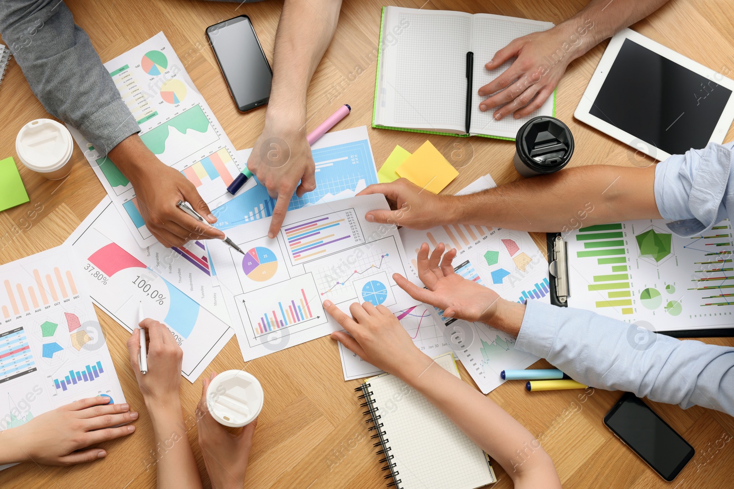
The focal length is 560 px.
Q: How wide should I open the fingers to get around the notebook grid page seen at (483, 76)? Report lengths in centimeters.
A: about 13.2 centimeters
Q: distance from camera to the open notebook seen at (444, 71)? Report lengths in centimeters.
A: about 89.9 centimeters
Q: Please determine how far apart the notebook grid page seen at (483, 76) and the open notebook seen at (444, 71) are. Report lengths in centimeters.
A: about 6.4 centimeters
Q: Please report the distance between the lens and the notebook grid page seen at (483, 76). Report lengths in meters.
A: about 0.904 meters
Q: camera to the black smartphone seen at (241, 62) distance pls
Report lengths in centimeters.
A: about 88.3 centimeters
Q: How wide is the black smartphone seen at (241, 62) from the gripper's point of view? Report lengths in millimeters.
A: about 73 millimeters
